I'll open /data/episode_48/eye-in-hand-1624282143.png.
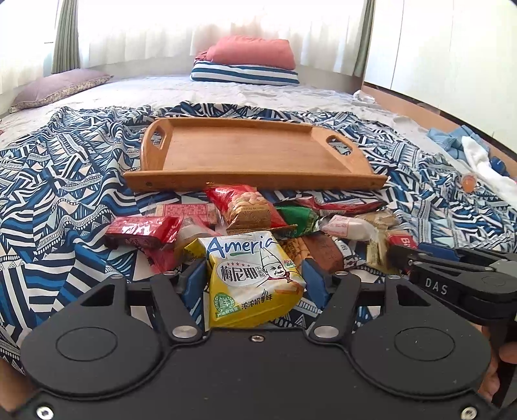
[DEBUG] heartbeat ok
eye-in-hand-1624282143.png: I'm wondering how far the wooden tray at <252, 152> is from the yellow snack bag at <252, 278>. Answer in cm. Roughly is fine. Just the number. 29
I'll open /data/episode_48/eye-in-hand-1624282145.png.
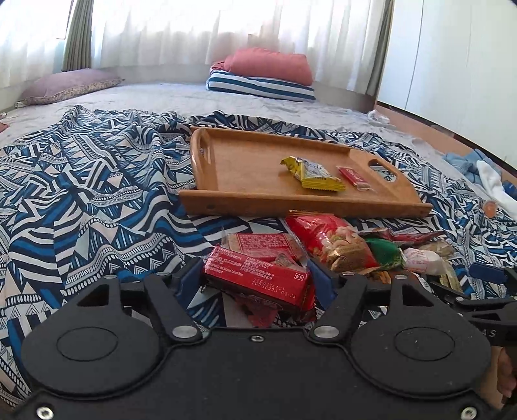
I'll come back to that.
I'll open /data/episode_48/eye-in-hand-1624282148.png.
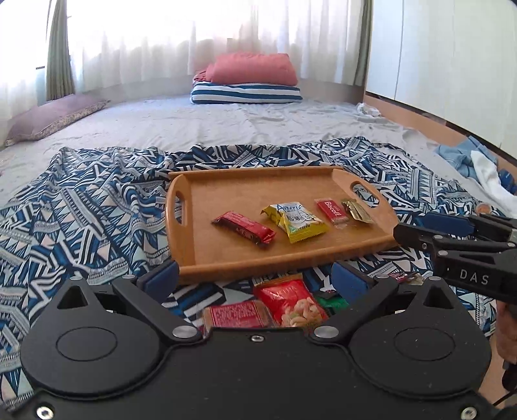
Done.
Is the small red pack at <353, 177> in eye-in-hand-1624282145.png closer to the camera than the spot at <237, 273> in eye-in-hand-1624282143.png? No.
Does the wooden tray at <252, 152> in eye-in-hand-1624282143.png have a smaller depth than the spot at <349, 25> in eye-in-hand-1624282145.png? Yes.
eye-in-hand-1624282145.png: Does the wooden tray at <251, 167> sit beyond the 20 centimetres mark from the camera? Yes.
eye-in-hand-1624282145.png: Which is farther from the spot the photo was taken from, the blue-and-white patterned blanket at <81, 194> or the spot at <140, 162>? spot at <140, 162>
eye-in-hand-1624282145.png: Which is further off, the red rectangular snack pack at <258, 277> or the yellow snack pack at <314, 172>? yellow snack pack
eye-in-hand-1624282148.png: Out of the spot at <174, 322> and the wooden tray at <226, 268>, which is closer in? spot at <174, 322>
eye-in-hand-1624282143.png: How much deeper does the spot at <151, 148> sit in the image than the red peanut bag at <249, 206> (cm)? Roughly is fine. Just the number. 10
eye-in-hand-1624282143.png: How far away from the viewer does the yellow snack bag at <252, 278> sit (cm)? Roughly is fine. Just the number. 13
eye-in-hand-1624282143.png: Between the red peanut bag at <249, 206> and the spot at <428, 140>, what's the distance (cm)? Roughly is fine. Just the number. 87
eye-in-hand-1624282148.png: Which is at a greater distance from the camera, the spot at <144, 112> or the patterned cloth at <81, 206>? spot at <144, 112>
